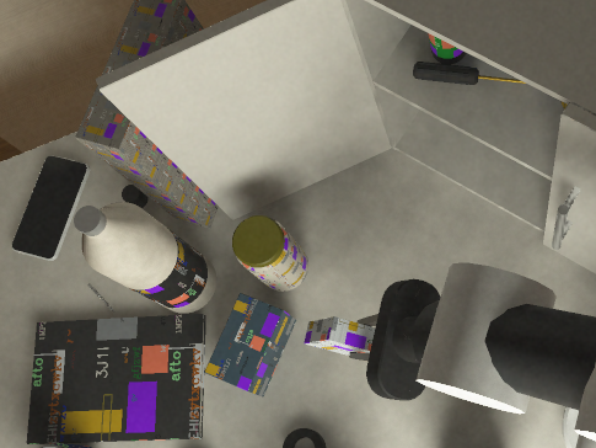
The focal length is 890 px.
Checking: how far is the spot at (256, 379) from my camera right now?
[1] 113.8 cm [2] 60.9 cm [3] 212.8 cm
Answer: 1
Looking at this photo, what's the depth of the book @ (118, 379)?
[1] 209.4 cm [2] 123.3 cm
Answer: 2
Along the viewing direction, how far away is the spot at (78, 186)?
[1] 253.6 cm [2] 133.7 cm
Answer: 2
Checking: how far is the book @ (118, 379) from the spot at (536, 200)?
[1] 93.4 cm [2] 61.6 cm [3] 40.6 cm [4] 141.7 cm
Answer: 2
